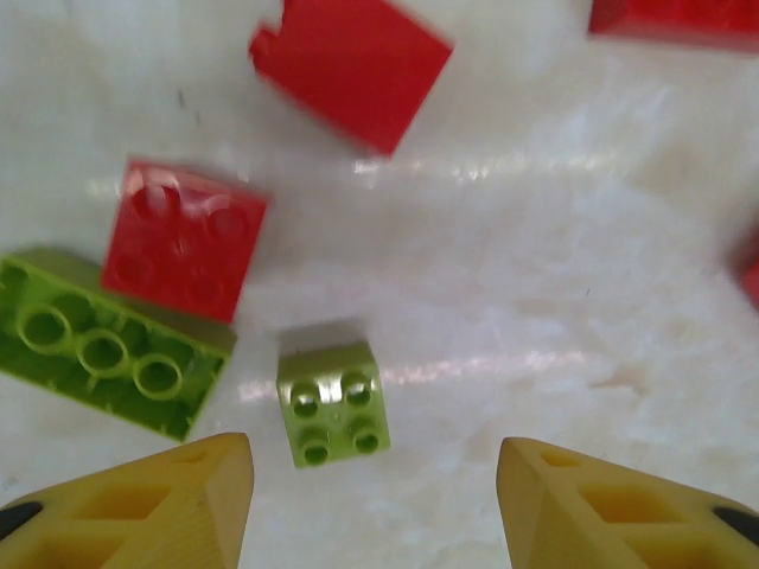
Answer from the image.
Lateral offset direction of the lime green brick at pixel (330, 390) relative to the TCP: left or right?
left

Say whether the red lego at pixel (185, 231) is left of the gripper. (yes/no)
yes

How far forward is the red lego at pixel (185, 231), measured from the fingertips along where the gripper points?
3.2 centimetres

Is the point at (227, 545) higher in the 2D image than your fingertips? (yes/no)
no

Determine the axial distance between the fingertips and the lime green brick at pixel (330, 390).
4.6 centimetres

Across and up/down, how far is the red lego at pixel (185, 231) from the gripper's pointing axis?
4.4 centimetres to the left, 3.7 centimetres up

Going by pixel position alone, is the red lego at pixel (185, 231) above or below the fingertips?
above

